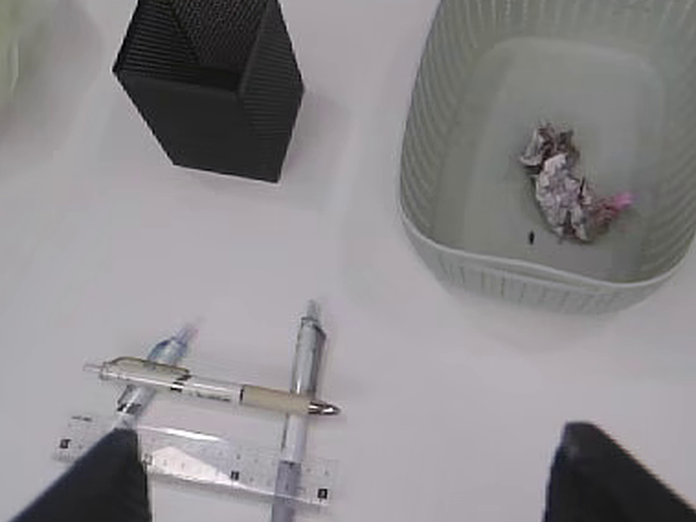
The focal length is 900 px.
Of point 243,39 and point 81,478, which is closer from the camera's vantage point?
point 81,478

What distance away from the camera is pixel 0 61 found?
0.613m

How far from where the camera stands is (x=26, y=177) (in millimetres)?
592

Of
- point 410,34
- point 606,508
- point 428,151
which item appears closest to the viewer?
point 606,508

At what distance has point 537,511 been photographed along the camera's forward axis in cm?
48.1

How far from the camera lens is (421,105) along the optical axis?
1.630ft

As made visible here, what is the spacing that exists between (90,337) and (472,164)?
0.256m

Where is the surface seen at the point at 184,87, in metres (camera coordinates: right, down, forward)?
(-0.086, -0.091, 0.476)

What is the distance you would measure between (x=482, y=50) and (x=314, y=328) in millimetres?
208

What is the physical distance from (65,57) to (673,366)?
441 mm

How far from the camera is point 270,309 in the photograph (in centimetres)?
53.9

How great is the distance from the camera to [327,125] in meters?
0.581

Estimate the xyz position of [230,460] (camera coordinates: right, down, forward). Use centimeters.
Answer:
(-6.6, 11.1, 50.3)

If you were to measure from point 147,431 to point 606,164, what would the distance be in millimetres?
315

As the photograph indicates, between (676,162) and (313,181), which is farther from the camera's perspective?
(313,181)

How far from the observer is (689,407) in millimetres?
491

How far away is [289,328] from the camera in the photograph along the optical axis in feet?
1.752

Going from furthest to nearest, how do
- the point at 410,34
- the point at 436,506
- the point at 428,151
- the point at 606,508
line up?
the point at 410,34 → the point at 428,151 → the point at 436,506 → the point at 606,508

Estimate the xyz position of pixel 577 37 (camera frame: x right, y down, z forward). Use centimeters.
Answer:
(14.6, -14.2, 57.3)

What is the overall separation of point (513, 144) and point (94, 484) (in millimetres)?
488

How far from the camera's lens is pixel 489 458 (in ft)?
1.618

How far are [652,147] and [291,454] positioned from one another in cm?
28.1

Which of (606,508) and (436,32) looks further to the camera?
(436,32)
